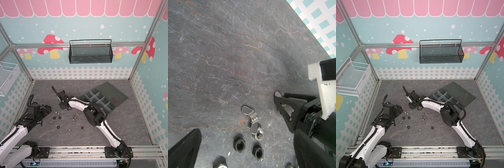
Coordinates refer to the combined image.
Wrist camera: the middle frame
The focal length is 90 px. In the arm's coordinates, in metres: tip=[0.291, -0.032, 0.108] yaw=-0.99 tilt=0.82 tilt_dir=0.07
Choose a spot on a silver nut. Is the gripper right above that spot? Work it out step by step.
Silver nut: pixel (259, 134)
Spot straight below the gripper: (220, 120)
Error right in the picture ≈ 0.089 m
Error up in the picture ≈ -0.033 m
Picture right, in the arm's axes = (cos(yaw), sin(yaw)) = (cos(-0.99), sin(-0.99)) = (0.549, -0.836)
Picture up, in the arm's axes = (-sin(yaw), cos(yaw)) = (0.836, 0.549)
Move = error right · picture right + error up · picture up = 0.089 · (0.549, -0.836) + (-0.033) · (0.836, 0.549) = (0.021, -0.093) m
New position = tip + move = (0.291, -0.032) + (0.021, -0.093) = (0.312, -0.125) m
Length of the move = √(0.021² + (-0.093)²) = 0.095 m
Lined up (within 0.02 m)? 0.095 ≥ 0.02, so no
